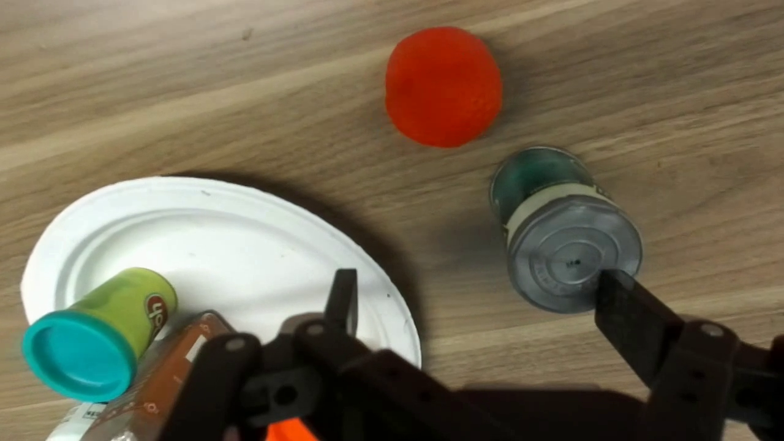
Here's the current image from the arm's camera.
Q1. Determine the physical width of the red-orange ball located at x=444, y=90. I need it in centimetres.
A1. 4.2 centimetres

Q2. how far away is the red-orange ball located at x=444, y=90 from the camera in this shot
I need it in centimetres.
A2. 15.2 centimetres

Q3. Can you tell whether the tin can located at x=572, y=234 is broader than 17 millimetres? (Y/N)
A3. Y

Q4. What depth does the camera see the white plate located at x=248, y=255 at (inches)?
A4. 9.5 inches

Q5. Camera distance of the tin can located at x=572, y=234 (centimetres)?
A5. 15.1 centimetres

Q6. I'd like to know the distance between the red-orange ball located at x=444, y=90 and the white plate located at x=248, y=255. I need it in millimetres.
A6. 144 millimetres

